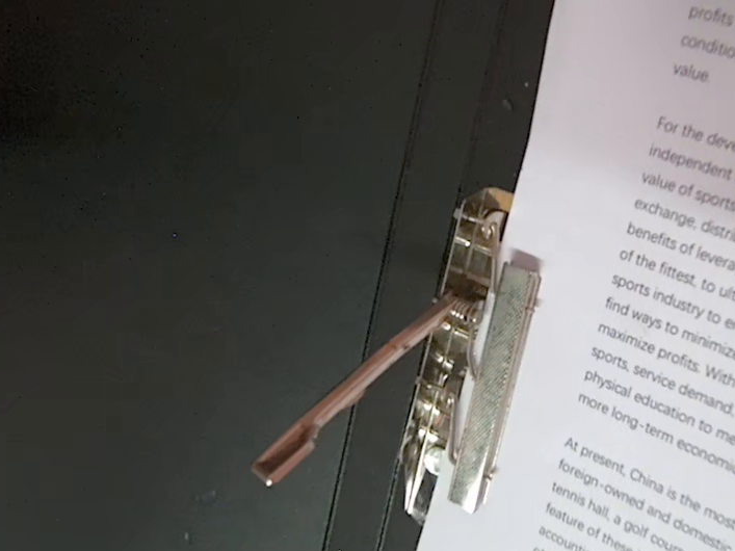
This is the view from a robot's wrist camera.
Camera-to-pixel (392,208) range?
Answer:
Depth: 215 millimetres.
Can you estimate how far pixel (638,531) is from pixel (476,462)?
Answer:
That's roughly 51 millimetres.
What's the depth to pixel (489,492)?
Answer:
Roughly 202 millimetres from the viewpoint.
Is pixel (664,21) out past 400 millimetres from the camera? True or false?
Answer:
False.
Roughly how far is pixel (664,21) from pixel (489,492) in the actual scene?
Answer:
It's about 131 millimetres.
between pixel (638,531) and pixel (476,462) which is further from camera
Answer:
It's pixel (476,462).
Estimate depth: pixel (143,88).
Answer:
Maybe 253 millimetres.
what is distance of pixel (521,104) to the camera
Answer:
186 millimetres, roughly.
